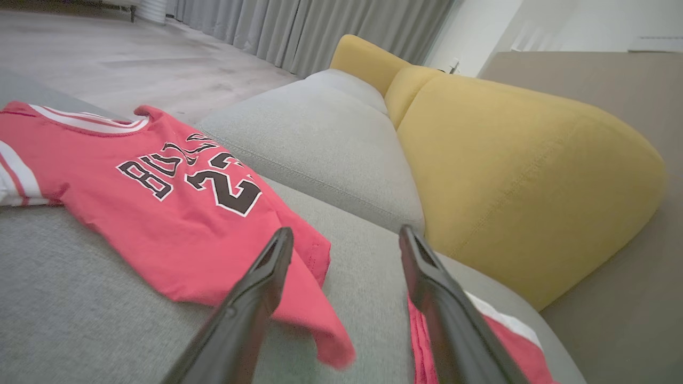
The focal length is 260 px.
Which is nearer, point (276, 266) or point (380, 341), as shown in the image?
point (276, 266)

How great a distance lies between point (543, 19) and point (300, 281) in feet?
6.200

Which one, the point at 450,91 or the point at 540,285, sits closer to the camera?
the point at 540,285

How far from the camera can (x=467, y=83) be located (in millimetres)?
890

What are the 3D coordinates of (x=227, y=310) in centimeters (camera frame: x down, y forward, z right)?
(2.6, 7.0, -3.1)

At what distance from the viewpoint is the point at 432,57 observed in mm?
2790

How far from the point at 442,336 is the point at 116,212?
0.250m

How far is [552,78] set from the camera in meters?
0.908

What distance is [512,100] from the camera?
585 mm

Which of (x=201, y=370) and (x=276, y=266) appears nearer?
(x=201, y=370)

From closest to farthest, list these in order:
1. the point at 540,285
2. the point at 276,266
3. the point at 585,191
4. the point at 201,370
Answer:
the point at 201,370 → the point at 276,266 → the point at 585,191 → the point at 540,285

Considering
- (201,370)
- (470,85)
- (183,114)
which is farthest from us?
(183,114)

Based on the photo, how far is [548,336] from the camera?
389 mm

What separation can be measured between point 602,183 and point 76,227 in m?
0.683

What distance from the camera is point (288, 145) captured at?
554 mm

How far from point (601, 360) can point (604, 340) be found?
0.038 metres

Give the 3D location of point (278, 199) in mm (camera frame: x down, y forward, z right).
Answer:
(-16, 288, -69)

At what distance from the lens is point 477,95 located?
2.421 feet

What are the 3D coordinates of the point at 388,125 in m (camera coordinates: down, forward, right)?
(-0.413, 1.229, 0.218)

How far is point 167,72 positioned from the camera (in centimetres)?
159.2

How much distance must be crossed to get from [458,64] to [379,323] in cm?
220.3

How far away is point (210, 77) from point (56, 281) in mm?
2128

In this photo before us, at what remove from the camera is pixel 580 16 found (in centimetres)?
122.4
